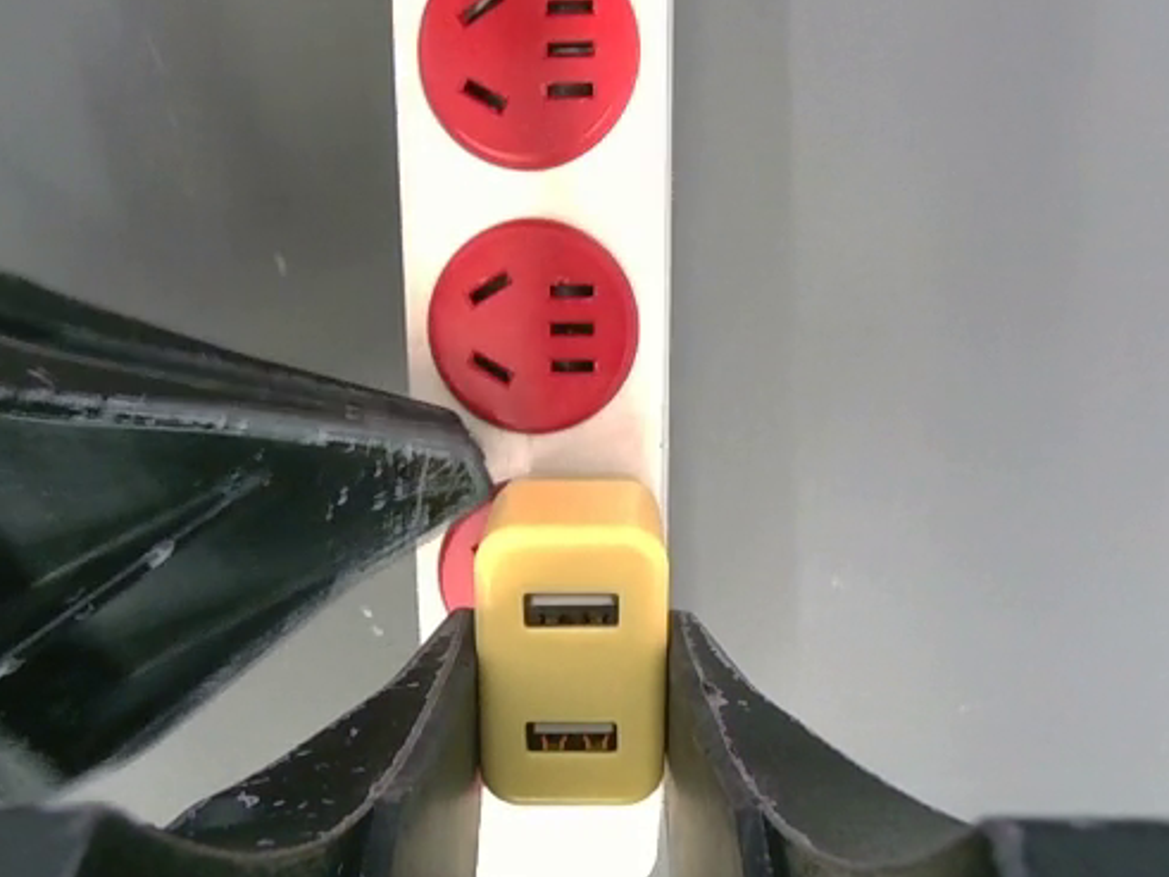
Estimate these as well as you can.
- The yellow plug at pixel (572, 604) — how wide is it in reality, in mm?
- About 26 mm.
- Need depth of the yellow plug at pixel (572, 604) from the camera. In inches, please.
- About 5.0 in.
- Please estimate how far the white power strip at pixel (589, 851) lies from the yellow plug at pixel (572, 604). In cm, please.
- About 8.5 cm.
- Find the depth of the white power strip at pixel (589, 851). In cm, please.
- About 18.9 cm.
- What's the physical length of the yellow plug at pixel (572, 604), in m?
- About 0.047 m.
